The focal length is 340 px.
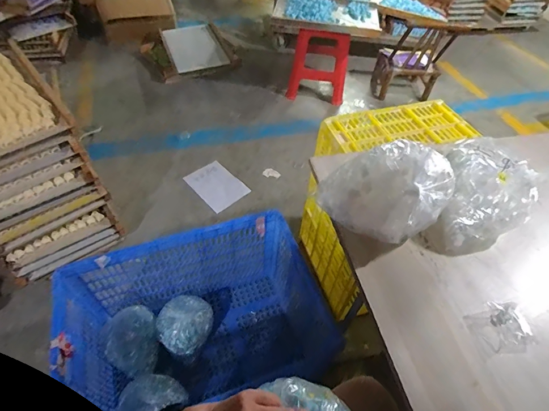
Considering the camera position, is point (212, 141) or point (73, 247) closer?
point (73, 247)

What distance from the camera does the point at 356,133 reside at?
3.204 ft

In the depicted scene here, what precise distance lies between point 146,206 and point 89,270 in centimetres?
58.2

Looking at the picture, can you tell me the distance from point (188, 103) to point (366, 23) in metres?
1.016

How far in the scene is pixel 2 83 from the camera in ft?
3.346

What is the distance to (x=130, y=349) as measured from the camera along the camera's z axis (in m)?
0.989

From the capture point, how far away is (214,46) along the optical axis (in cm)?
202.1

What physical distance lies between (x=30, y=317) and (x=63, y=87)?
1278mm

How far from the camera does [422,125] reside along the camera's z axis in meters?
1.004

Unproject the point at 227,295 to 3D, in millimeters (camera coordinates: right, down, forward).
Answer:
(-172, 330, 1238)

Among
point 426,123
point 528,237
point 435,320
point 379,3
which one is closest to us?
point 435,320

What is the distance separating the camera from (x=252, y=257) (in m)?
1.193

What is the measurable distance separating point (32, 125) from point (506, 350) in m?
1.201

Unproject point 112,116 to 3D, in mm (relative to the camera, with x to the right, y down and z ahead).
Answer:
(-833, -460, 1736)

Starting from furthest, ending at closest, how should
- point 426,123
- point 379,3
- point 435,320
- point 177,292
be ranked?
point 379,3
point 177,292
point 426,123
point 435,320

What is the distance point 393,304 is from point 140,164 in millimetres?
1371

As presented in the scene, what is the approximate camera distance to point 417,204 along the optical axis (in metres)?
0.519

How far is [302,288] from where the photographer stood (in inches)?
47.78

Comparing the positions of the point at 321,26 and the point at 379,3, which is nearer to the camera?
the point at 321,26

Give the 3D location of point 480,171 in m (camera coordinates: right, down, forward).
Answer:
(0.380, -0.063, 0.623)

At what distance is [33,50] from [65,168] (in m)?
1.199

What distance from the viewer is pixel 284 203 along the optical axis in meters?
1.543

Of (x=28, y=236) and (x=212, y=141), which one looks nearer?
(x=28, y=236)
